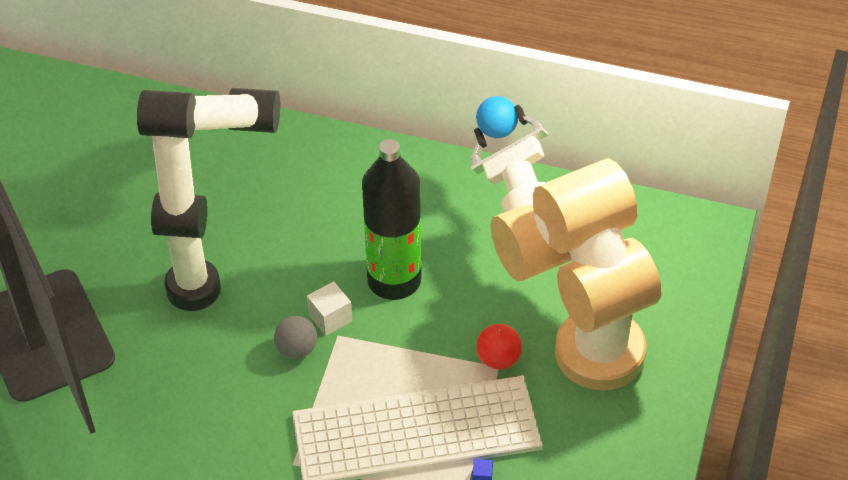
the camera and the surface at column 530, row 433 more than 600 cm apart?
No
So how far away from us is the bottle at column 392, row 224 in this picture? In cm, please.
239
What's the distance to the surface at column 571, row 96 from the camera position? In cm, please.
262
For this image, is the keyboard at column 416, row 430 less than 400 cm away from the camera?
Yes
